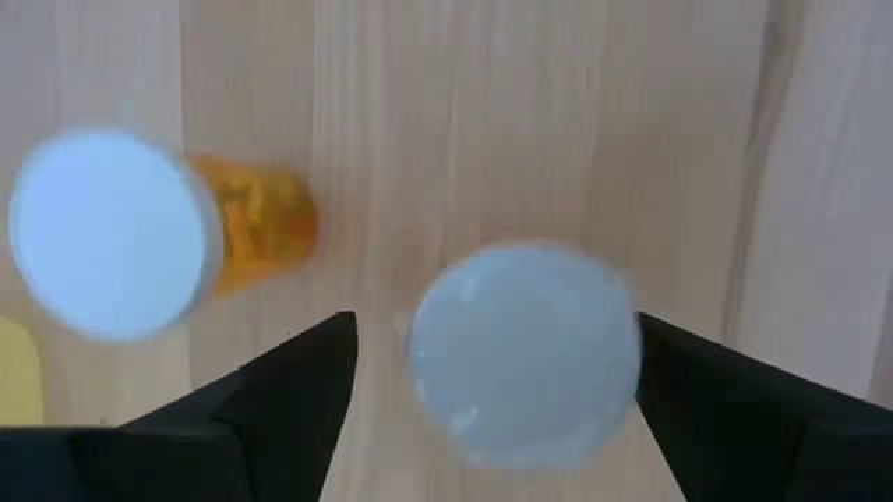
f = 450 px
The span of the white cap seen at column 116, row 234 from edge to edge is 4 centimeters.
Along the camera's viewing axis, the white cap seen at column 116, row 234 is 9 centimeters out.
